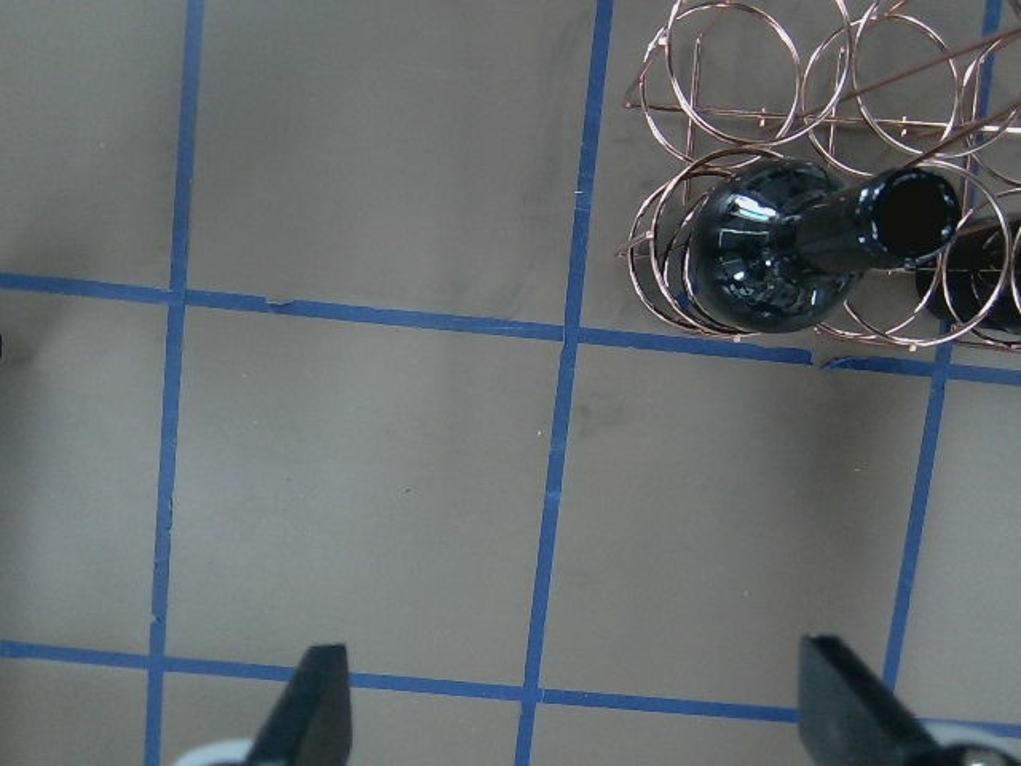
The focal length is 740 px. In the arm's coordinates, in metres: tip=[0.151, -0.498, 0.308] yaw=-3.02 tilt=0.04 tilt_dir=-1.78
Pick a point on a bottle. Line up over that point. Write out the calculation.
Bottle: at (785, 240)
Going straight down, the gripper lands at: (528, 448)
Error right in the picture ≈ 0.091 m
Error up in the picture ≈ 0.104 m
Picture right, in the arm's axes = (cos(yaw), sin(yaw)) = (cos(-3.02), sin(-3.02)) = (-0.993, -0.121)
Picture up, in the arm's axes = (-sin(yaw), cos(yaw)) = (0.121, -0.993)
Move = error right * picture right + error up * picture up = 0.091 * (-0.993, -0.121) + 0.104 * (0.121, -0.993) = (-0.078, -0.114) m
New position = tip + move = (0.151, -0.498) + (-0.078, -0.114) = (0.073, -0.612) m
Distance to move = sqrt((-0.078)^2 + (-0.114)^2) = 0.138 m
Lined up already (within 0.02 m)? 0.138 >= 0.02, so no
